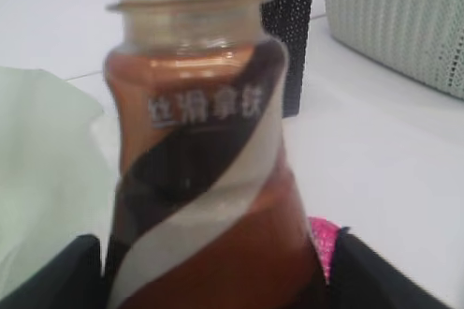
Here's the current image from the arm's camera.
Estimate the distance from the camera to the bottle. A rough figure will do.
9 cm
